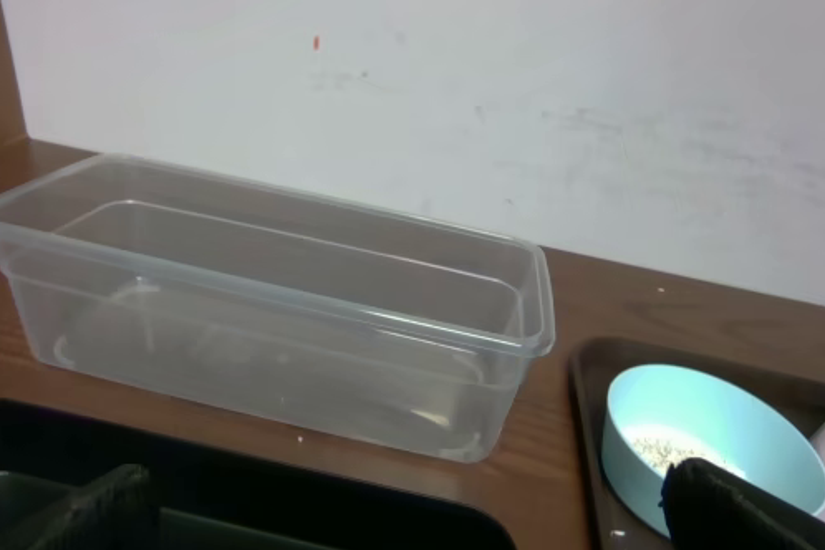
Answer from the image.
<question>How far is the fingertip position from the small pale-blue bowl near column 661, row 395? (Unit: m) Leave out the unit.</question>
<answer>0.317</answer>
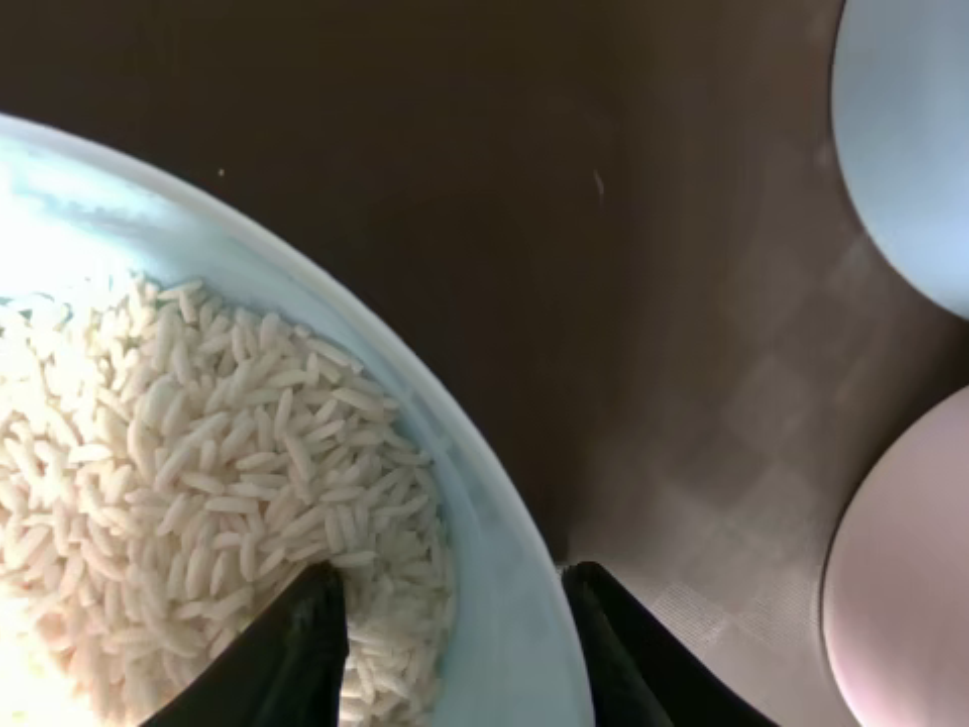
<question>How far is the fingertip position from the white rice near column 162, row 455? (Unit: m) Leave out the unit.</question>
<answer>0.044</answer>
